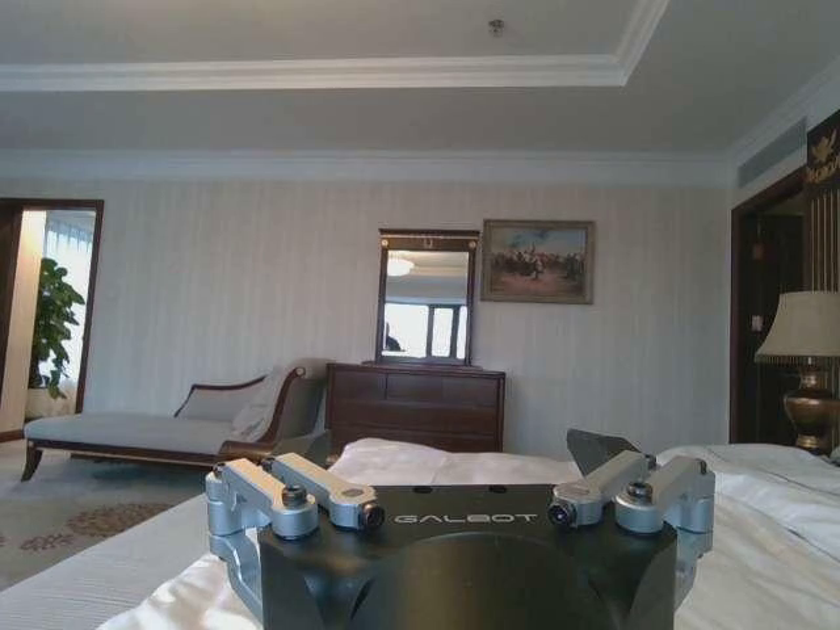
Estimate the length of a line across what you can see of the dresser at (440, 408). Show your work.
Actual size ≈ 113.3 cm
Edge pixels: (327, 408), (503, 408)
Size in the image = 503 − 327 = 176 px
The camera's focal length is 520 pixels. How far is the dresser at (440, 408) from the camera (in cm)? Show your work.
Depth = focal length × actual size ÷ size in the image = 520 × 113.3 ÷ 176 = 334.8 cm
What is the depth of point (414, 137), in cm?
361.5
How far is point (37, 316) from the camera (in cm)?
467.0
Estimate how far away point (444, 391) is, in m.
3.287
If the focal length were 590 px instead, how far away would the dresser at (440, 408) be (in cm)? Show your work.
Depth = focal length × actual size ÷ size in the image = 590 × 113.3 ÷ 176 = 379.8 cm
